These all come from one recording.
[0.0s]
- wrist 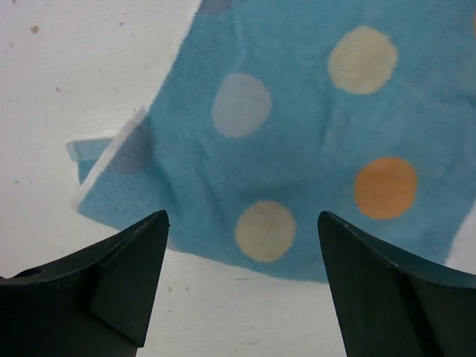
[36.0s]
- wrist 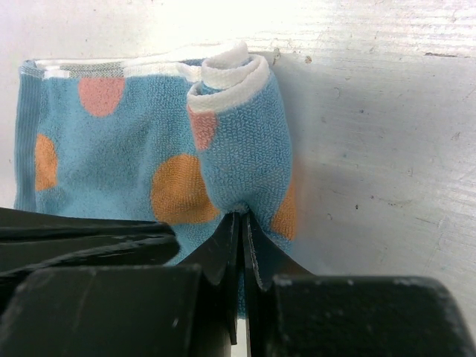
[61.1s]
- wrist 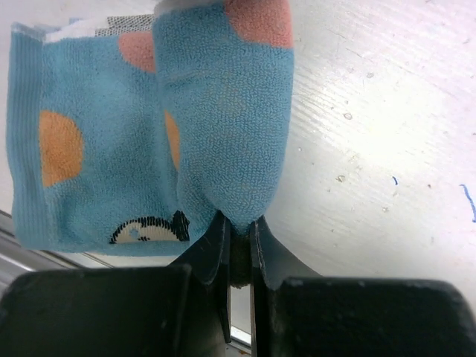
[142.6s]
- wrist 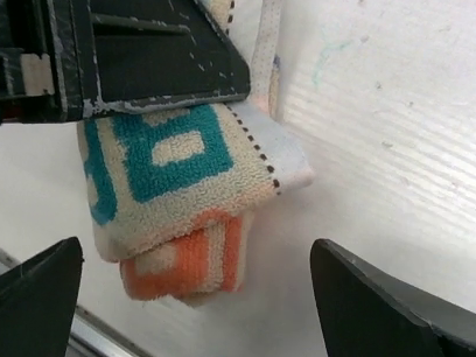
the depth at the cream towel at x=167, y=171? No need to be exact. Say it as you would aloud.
Fourteen centimetres
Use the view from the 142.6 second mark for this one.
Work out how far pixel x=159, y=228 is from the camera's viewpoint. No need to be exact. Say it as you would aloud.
Fourteen centimetres
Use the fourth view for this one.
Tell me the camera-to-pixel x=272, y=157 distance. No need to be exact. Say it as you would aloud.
Fifteen centimetres
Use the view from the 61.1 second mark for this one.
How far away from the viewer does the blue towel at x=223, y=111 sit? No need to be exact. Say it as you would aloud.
Thirteen centimetres
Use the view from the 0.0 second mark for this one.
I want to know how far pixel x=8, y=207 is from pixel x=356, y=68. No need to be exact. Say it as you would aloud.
Thirty-one centimetres
